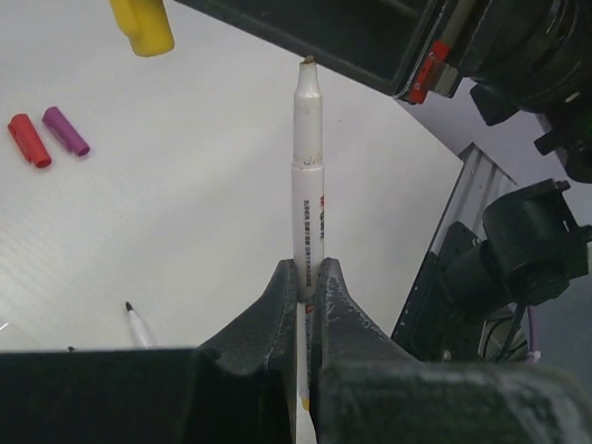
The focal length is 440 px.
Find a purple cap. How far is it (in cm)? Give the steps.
Location: (66, 131)
Endpoints: (46, 110), (84, 155)
Apparent size = √((84 − 46)² + (155 − 110)²) = 59 px
Physical size ≈ 4.4 cm
Depth = focal length × physical size / apparent size = 440 × 4.4 / 59 = 32.8 cm
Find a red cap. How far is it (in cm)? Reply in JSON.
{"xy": [29, 139], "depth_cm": 30.0}
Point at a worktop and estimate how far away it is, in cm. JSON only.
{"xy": [195, 214], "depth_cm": 34.7}
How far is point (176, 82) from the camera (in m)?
0.420
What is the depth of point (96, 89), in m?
0.365
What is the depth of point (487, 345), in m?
0.445
